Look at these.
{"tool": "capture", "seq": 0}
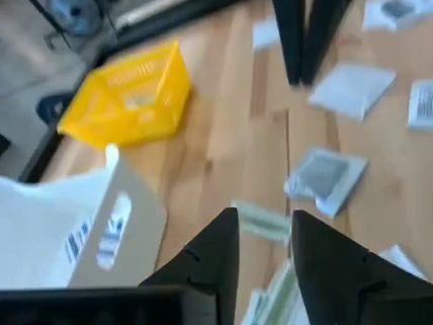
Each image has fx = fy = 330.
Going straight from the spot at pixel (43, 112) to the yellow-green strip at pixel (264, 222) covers 466 mm.
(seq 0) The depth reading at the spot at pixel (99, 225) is 228 mm.
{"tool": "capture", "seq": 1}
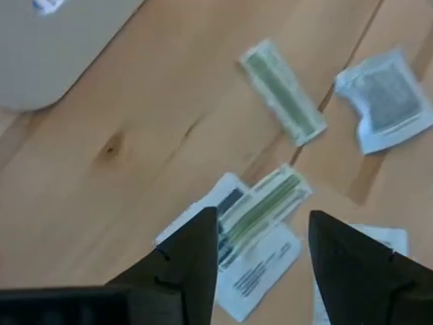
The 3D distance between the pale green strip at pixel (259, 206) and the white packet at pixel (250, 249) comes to 22 mm.
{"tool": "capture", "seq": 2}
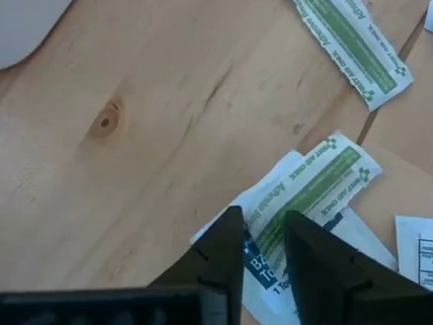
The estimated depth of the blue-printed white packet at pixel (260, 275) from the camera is 109 mm.
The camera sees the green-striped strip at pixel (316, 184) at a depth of 114 mm.
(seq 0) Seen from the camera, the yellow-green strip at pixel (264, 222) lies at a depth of 256 mm.
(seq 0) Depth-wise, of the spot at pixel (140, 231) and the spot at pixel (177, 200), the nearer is the spot at pixel (140, 231).
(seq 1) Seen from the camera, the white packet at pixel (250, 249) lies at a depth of 159 mm.
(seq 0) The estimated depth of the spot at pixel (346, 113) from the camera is 284 mm.
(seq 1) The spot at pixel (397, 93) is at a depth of 183 mm.
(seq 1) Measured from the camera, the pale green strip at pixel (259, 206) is 164 mm away.
